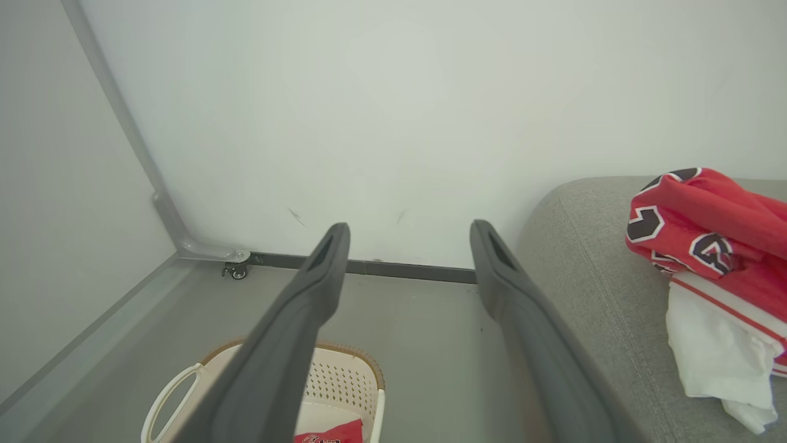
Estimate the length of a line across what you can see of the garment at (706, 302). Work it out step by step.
Actual span ≈ 14.5 cm
Endpoints: (706, 168), (706, 395)
Span in pixels = 395 − 168 = 227 px
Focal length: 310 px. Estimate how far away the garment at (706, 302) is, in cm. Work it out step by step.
Distance = focal length × actual span / span in pixels = 310 × 14.5 / 227 = 19.8 cm
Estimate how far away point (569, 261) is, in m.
0.360
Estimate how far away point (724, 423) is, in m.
0.183
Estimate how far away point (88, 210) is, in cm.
59.2
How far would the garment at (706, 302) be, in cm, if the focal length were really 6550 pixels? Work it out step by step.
Distance = focal length × actual span / span in pixels = 6550 × 14.5 / 227 = 418.4 cm
